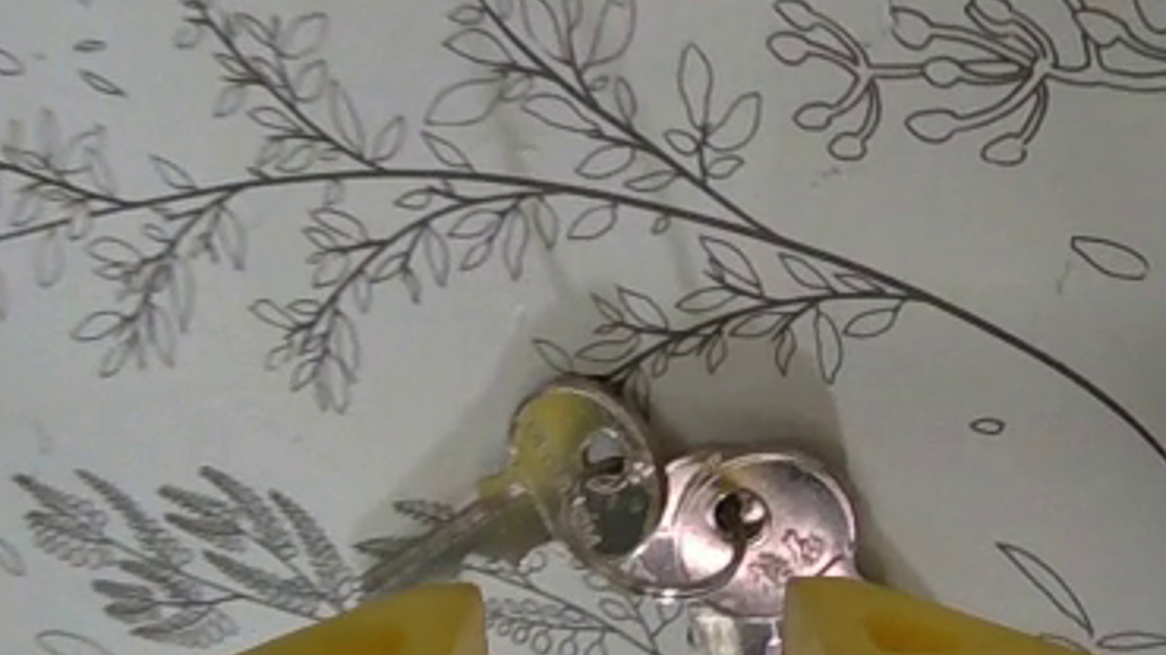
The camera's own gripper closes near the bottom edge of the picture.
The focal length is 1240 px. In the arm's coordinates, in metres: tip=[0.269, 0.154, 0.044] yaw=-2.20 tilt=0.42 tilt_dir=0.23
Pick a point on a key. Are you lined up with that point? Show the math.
Key: pixel (581, 480)
Where the gripper would land: (732, 479)
Gap right in the picture ≈ -0.015 m
Gap up in the picture ≈ -0.001 m
Picture right, in the arm's axes = (cos(yaw), sin(yaw)) = (cos(-2.20), sin(-2.20)) = (-0.589, -0.808)
Picture up, in the arm's axes = (-sin(yaw), cos(yaw)) = (0.808, -0.589)
Move = gap right · picture right + gap up · picture up = -0.015 · (-0.589, -0.808) + (-0.001) · (0.808, -0.589) = (0.008, 0.013) m
Goal = tip + move = (0.269, 0.154) + (0.008, 0.013) = (0.277, 0.167) m
Distance to move = √(0.008² + 0.013²) = 0.015 m
Lined up (within 0.02 m)? 0.015 < 0.02, so yes
